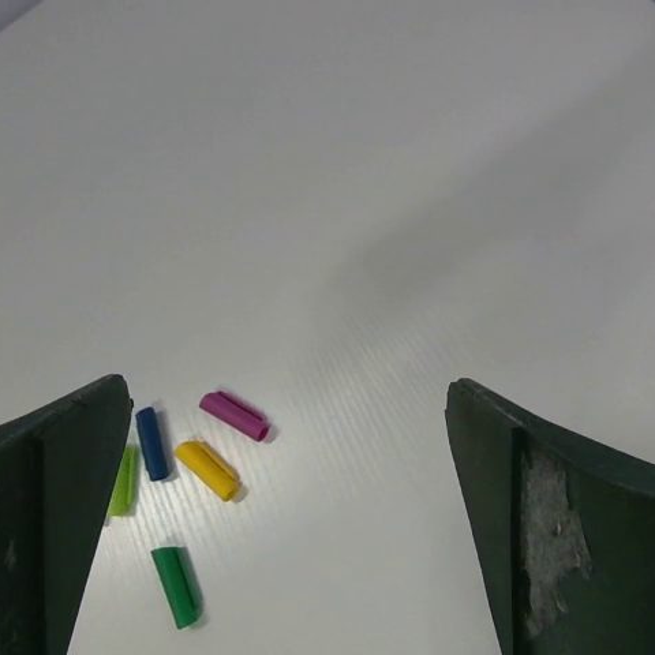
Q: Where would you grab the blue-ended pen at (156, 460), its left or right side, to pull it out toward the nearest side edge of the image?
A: Left
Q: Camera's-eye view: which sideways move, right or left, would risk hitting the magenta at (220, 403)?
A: Left
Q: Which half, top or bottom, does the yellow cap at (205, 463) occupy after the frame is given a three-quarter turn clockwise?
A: Bottom
